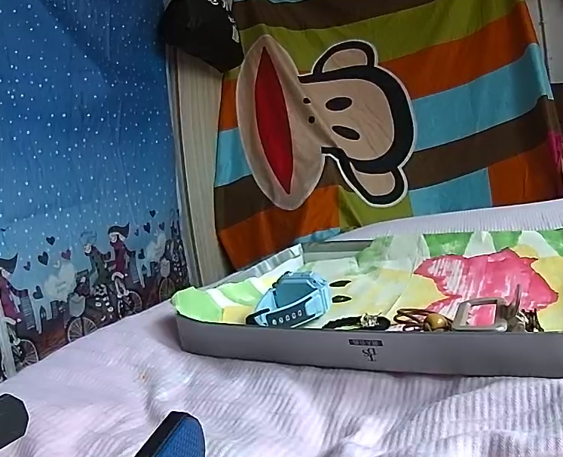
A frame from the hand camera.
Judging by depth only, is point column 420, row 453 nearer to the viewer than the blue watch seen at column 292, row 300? Yes.
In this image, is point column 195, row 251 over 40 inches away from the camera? Yes.
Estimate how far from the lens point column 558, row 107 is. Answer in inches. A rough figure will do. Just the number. 59
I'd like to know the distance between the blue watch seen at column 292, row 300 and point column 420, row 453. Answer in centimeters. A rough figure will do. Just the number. 23
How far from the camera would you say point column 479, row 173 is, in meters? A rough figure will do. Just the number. 1.50
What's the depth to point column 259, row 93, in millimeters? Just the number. 1714
